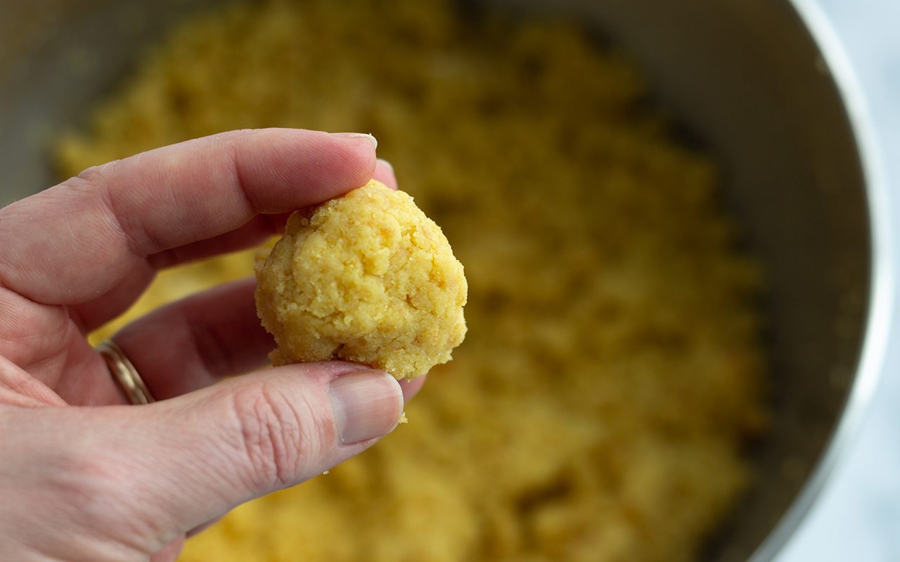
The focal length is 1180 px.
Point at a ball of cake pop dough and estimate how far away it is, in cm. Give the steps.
Pixel: (363, 286)
Edges: (256, 273), (465, 298)
Size in pixels = sqrt((465 - 256)^2 + (298 - 273)^2) = 210 px
Real size ≈ 3.5 cm
Distance = focal length * real size / size in pixels = 1180 * 3.5 / 210 = 19.7 cm
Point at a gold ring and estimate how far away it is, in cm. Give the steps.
Pixel: (124, 373)
Edges: (103, 343), (146, 403)
Size in pixels = sqrt((146 - 103)^2 + (403 - 343)^2) = 74 px
Real size ≈ 1.5 cm
Distance = focal length * real size / size in pixels = 1180 * 1.5 / 74 = 23.9 cm
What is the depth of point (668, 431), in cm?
32.2
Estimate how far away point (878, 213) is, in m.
0.28
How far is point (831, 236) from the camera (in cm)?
30.4
